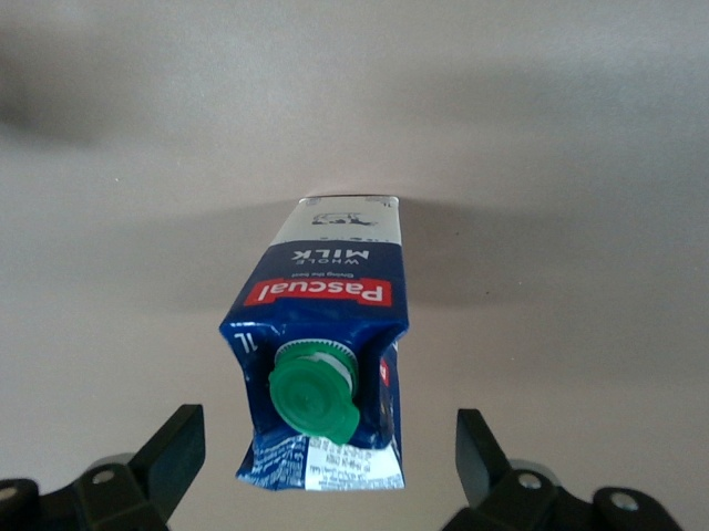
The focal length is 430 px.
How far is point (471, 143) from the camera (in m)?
0.305
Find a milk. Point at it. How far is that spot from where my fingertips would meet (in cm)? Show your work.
Where the fingertips would meet: at (331, 432), depth: about 16.4 cm
Milk: at (325, 365), depth: about 14.2 cm
Forward = object depth - fingertip depth = 14.2 - 16.4 = -2.2 cm
Right of the fingertips: about -0.1 cm
Down from the fingertips: about -3.1 cm
Distance = sqrt(forward^2 + right^2 + down^2) = sqrt((-2.2)^2 + (-0.1)^2 + (-3.1)^2) = 3.8 cm
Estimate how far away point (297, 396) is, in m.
0.144
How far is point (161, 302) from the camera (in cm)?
36.8
